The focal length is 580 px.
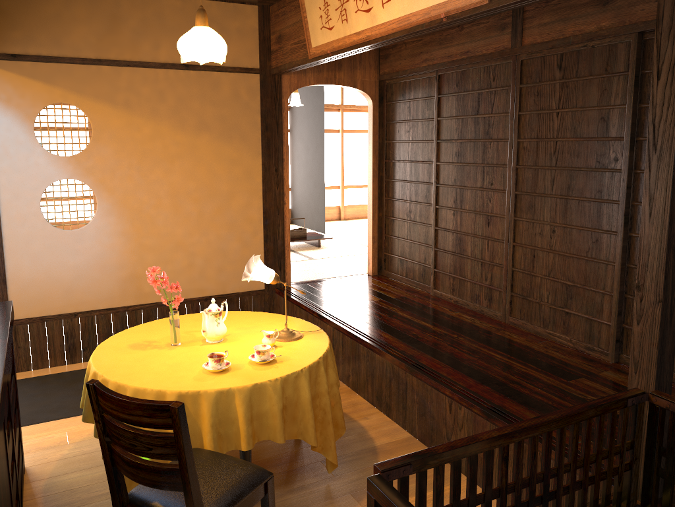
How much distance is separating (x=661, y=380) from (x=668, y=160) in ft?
2.67

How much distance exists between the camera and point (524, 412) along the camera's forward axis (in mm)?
3016

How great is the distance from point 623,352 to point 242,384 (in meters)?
2.44

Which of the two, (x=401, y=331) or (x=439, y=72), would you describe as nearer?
(x=401, y=331)

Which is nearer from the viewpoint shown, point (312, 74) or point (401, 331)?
point (401, 331)

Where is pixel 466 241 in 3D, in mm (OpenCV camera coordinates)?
(1079, 45, 4894)

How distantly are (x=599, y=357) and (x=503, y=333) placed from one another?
2.26ft

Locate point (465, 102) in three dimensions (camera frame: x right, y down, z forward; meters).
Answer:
(1.04, -1.09, 4.78)

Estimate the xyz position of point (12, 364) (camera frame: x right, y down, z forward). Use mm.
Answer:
(-1752, 687, 3153)

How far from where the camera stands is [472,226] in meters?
4.81

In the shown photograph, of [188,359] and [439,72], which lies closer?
[188,359]

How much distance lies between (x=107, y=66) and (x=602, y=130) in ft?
12.3

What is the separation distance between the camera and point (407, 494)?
164 cm

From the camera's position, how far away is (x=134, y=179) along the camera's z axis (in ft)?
16.2

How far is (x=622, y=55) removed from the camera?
349 cm

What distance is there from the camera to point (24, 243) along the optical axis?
15.1ft

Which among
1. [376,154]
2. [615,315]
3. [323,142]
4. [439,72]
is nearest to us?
[615,315]

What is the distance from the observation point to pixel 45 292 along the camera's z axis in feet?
15.5

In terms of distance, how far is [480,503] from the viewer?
1.79 meters

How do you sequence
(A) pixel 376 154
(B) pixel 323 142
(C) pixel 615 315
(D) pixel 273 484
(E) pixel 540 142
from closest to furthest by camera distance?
(D) pixel 273 484, (C) pixel 615 315, (E) pixel 540 142, (A) pixel 376 154, (B) pixel 323 142

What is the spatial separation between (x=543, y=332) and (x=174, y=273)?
10.2 ft

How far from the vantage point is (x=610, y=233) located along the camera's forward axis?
364 centimetres

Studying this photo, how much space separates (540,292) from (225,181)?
2.85 m
